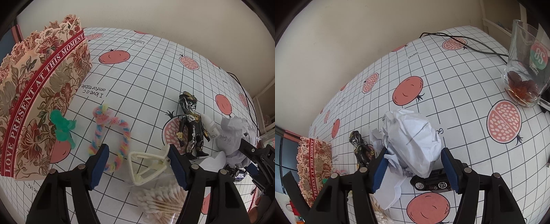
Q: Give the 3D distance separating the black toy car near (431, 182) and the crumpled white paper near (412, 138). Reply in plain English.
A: About 5.8 cm apart.
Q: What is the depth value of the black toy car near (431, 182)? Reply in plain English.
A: Estimated at 10.5 cm.
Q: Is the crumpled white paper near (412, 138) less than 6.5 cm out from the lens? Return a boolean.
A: false
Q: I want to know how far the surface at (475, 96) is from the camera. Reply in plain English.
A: Estimated at 14.4 cm.
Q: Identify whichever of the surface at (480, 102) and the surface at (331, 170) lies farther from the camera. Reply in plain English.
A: The surface at (331, 170) lies farther out.
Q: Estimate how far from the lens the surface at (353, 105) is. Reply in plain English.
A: About 28.0 cm from the camera.
